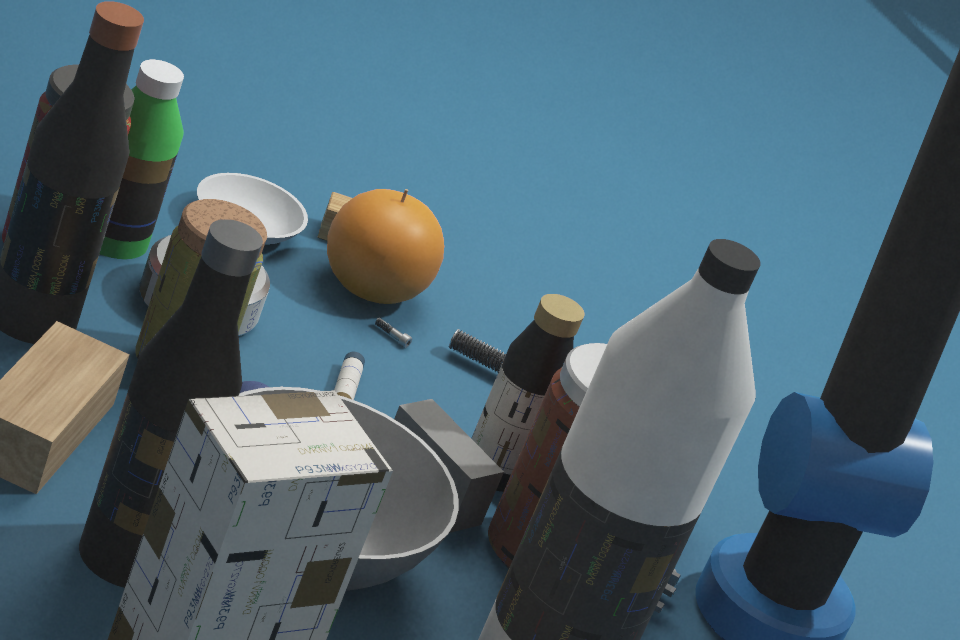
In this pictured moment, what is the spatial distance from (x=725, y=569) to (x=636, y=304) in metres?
0.367

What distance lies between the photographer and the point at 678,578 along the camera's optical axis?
5.254 feet

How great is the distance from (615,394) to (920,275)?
23.2 cm

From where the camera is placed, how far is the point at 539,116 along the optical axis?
2152mm

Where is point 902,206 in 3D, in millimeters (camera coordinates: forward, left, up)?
(1509, -254, 68)

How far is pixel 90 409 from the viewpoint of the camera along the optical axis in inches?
60.74

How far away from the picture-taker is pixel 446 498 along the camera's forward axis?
5.062 ft

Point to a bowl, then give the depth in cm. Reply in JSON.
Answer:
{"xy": [260, 201], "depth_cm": 185.9}

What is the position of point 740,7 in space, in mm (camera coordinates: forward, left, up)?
(2507, -260, 312)

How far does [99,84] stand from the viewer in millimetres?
1545

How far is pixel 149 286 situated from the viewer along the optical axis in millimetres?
1697

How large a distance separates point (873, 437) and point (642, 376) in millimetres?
231

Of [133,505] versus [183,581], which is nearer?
[183,581]

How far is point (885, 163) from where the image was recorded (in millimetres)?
2311

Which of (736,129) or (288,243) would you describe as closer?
(288,243)

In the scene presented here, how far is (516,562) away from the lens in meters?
1.472

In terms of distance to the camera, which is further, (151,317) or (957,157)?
(151,317)

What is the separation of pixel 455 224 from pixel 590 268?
111 millimetres
